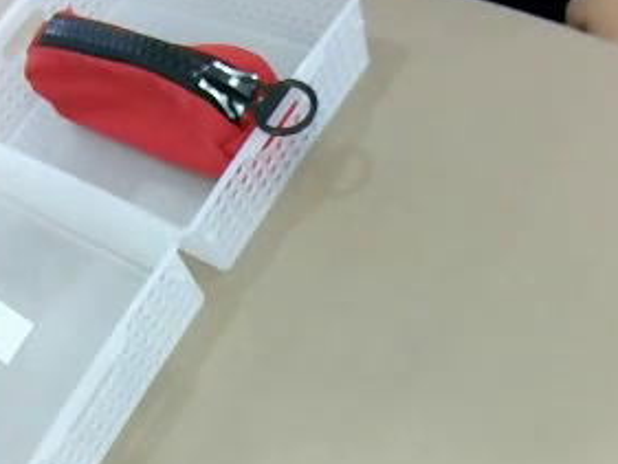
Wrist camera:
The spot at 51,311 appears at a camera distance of fifty-six centimetres.
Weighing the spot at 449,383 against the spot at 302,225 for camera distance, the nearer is the spot at 449,383.
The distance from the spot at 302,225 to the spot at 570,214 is eighteen centimetres.
